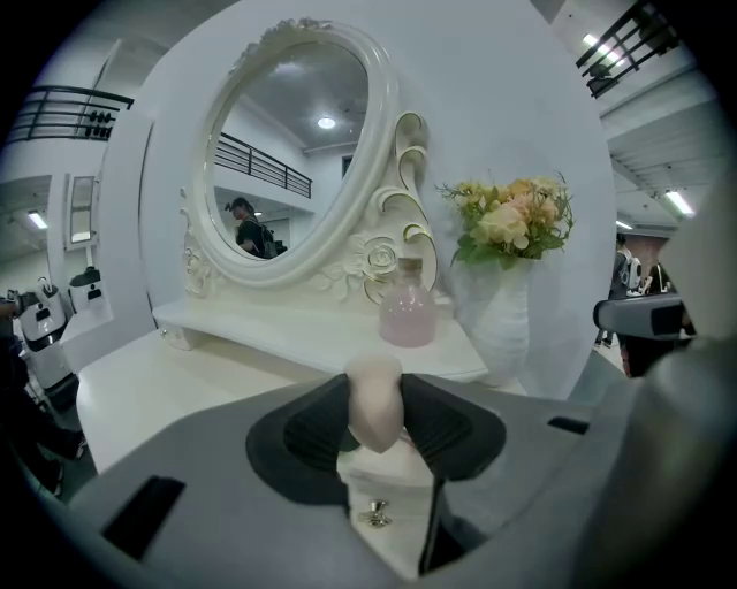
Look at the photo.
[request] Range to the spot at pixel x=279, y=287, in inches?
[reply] 12
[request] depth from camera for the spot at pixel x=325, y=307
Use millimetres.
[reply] 306
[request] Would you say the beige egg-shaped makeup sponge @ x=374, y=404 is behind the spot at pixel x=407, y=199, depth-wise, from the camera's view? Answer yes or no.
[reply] no
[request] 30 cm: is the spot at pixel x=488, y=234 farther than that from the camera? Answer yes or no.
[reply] no
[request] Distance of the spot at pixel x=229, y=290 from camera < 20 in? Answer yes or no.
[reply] yes
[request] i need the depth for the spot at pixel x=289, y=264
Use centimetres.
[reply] 28
